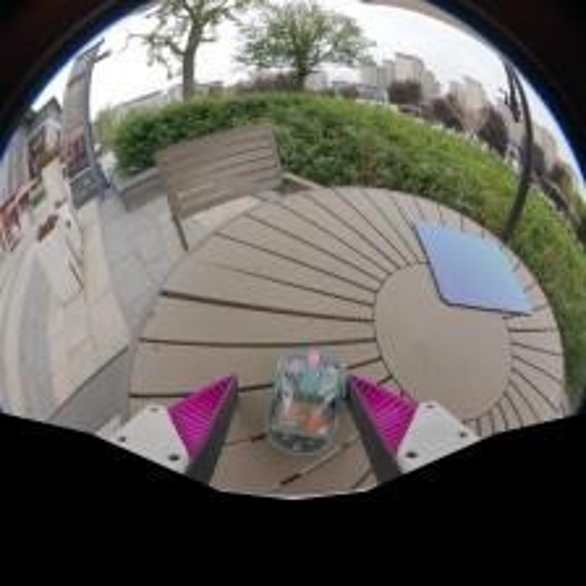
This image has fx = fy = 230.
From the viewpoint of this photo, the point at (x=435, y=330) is 23.7 centimetres away.
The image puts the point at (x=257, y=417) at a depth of 17.9 centimetres.
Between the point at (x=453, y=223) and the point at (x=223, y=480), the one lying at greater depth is the point at (x=453, y=223).
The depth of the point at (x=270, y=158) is 82.8 centimetres.
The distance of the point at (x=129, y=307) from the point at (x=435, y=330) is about 159.7 centimetres.
